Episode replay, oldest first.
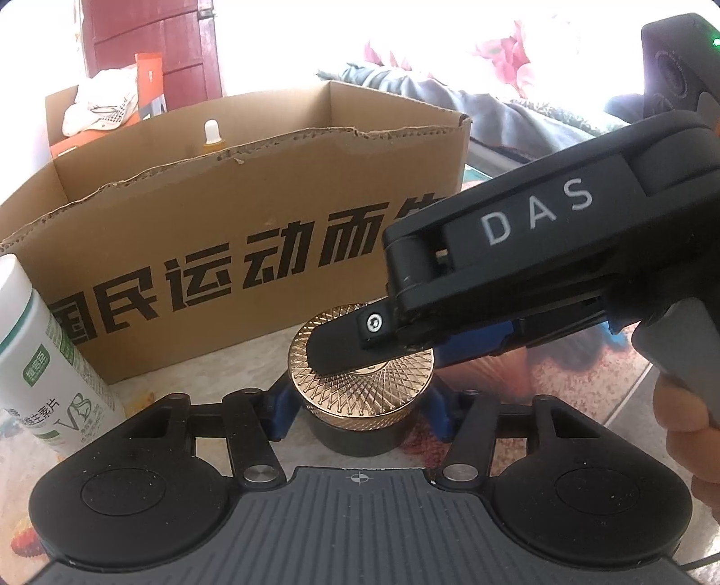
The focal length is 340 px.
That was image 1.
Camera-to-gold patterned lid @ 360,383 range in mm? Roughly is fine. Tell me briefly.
Around 110 mm.
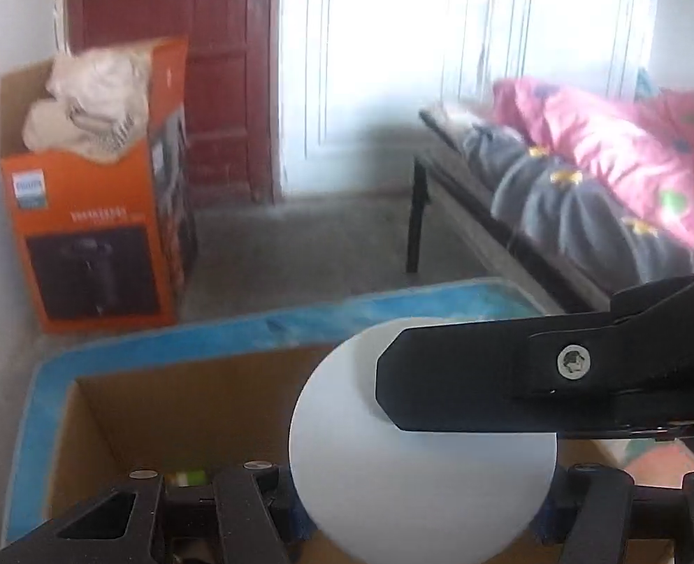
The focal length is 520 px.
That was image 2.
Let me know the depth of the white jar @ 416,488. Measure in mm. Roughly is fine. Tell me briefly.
97 mm.
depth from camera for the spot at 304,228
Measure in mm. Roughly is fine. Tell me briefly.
The spot at 304,228 sits about 1843 mm away.
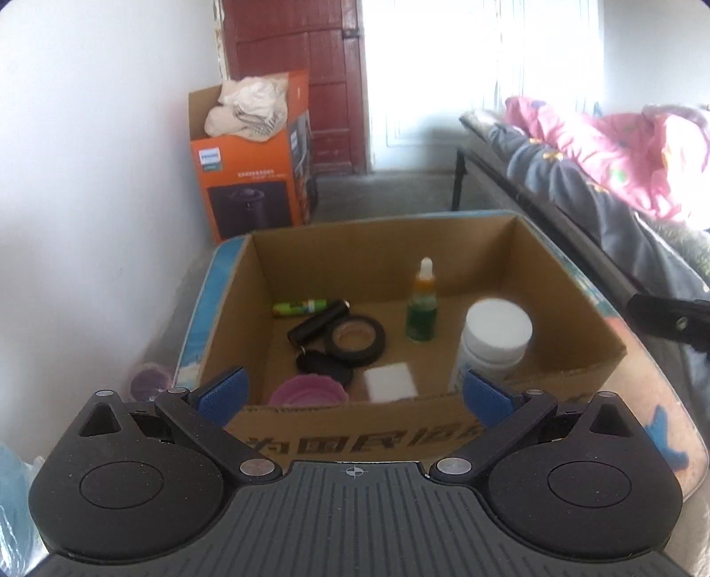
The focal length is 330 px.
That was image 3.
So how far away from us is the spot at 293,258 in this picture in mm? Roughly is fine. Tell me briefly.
363 mm, roughly.
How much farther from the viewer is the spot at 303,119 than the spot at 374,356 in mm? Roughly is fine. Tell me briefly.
Something like 954 mm.
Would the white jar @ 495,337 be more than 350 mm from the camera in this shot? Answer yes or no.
No.
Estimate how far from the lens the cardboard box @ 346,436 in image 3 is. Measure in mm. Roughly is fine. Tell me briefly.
210 mm.
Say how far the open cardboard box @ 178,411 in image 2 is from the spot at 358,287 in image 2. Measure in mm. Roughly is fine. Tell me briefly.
Around 1178 mm.
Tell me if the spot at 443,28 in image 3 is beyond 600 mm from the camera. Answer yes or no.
Yes.
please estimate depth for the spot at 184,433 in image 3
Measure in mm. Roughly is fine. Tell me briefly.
Close to 69 mm.
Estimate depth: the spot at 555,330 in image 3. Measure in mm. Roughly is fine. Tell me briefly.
It's roughly 291 mm from the lens.
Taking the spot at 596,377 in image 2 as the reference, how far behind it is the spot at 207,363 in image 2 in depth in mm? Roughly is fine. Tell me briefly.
The spot at 207,363 in image 2 is 246 mm farther back.
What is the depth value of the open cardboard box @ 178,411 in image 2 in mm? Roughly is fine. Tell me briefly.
I'd estimate 323 mm.
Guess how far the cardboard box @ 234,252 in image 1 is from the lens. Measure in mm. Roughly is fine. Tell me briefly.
Around 144 mm.
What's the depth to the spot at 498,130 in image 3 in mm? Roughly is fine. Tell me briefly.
Depth: 871 mm.
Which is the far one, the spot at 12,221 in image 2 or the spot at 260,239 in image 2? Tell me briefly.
The spot at 260,239 in image 2 is farther.
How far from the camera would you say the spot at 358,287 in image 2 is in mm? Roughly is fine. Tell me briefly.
Around 1490 mm.
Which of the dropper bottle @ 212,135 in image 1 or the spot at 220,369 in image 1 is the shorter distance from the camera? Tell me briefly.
The spot at 220,369 in image 1 is nearer the lens.
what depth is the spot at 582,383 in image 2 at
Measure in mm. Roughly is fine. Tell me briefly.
That's 69 mm.
